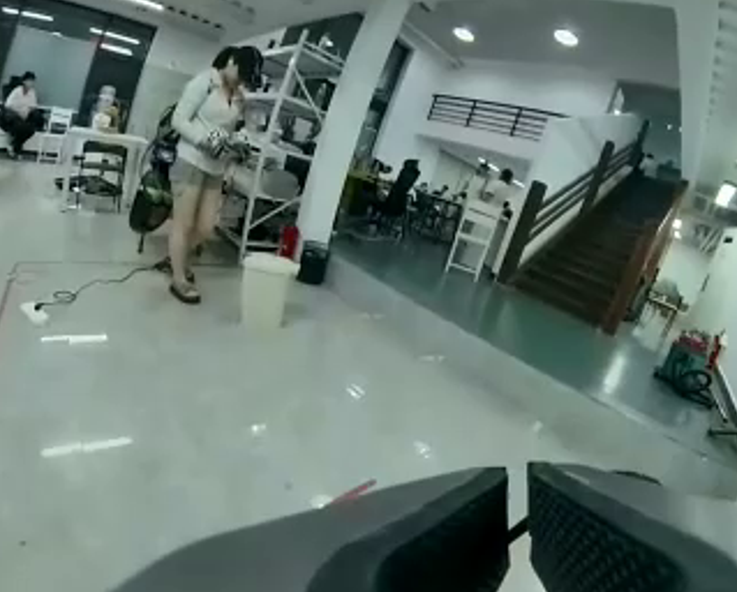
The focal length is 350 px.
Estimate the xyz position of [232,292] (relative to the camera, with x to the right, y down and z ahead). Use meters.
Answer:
(-0.990, -0.024, 2.700)

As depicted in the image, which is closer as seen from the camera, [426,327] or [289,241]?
[426,327]

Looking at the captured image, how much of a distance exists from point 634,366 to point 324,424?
232.7 cm

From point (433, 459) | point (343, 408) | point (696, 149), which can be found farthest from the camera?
point (696, 149)

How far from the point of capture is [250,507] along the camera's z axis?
110.8 cm

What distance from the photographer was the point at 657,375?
2039mm

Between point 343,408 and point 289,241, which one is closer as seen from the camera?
point 343,408

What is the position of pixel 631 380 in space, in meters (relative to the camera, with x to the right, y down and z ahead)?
(1.763, 0.621, 1.900)

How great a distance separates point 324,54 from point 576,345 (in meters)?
3.279

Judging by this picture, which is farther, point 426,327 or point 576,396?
point 426,327

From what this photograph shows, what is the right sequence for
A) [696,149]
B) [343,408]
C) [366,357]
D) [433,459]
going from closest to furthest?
[433,459] < [343,408] < [366,357] < [696,149]

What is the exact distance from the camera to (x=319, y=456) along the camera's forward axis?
4.537 feet

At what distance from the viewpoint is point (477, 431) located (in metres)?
1.660

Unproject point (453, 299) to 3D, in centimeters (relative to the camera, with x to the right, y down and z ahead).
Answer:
(68.1, 2.8, 281.9)

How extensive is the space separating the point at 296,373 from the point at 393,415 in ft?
1.804

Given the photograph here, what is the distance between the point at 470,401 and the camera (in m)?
1.921

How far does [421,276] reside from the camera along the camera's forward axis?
330.2 centimetres

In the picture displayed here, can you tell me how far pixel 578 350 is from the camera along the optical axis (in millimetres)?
2288

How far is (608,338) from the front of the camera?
9.087ft

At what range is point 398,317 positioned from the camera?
8.646 ft

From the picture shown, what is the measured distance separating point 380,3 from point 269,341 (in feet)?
9.556

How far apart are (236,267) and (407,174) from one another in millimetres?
2704

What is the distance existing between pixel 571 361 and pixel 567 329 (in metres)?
0.805
